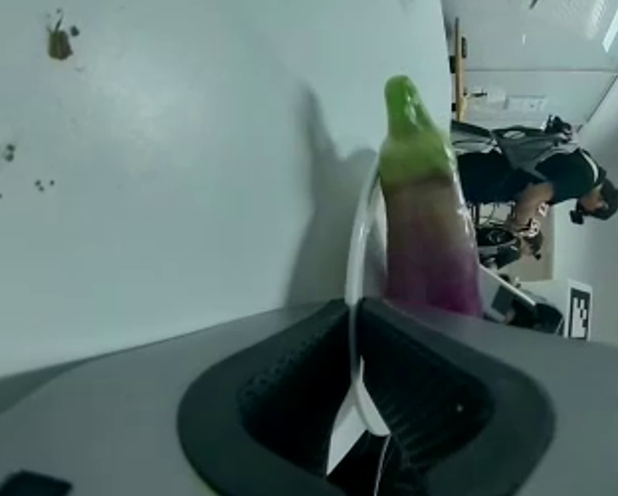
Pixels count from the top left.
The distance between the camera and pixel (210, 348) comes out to 0.085 m.
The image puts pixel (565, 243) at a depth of 3.363 m.
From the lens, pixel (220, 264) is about 0.076 m away.
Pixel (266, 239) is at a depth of 0.090 m.
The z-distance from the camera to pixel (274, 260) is 0.096 m.
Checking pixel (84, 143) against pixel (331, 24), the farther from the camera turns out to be pixel (331, 24).
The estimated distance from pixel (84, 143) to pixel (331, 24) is 0.102 m.
